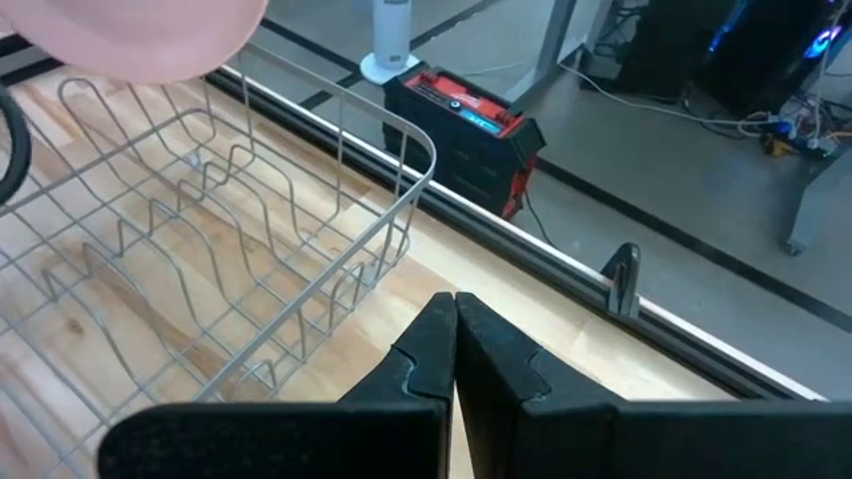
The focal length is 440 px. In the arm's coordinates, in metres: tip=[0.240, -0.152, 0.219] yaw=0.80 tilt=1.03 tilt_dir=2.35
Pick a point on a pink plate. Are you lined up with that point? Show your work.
Pink plate: pixel (137, 40)
Spot straight below the gripper: (423, 478)
Error right in the picture ≈ -0.227 m
Error up in the picture ≈ 0.266 m
Picture right, in the arm's axes = (cos(yaw), sin(yaw)) = (cos(0.80), sin(0.80)) = (0.697, 0.717)
Picture up, in the arm's axes = (-sin(yaw), cos(yaw)) = (-0.717, 0.697)
Move = error right × picture right + error up × picture up = -0.227 × (0.697, 0.717) + 0.266 × (-0.717, 0.697) = (-0.349, 0.023) m
Goal = tip + move = (0.240, -0.152) + (-0.349, 0.023) = (-0.109, -0.129) m
Length of the move = √((-0.349)² + 0.023²) = 0.350 m
Lined up (within 0.02 m)? 0.350 ≥ 0.02, so no
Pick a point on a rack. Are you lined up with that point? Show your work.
Rack: pixel (200, 245)
Spot straight below the gripper: (423, 478)
Error right in the picture ≈ -0.210 m
Error up in the picture ≈ 0.189 m
Picture right, in the arm's axes = (cos(yaw), sin(yaw)) = (cos(0.80), sin(0.80)) = (0.697, 0.717)
Picture up, in the arm's axes = (-sin(yaw), cos(yaw)) = (-0.717, 0.697)
Move = error right × picture right + error up × picture up = -0.210 × (0.697, 0.717) + 0.189 × (-0.717, 0.697) = (-0.282, -0.019) m
Goal = tip + move = (0.240, -0.152) + (-0.282, -0.019) = (-0.042, -0.171) m
Length of the move = √((-0.282)² + (-0.019)²) = 0.283 m
Lined up (within 0.02 m)? 0.283 ≥ 0.02, so no
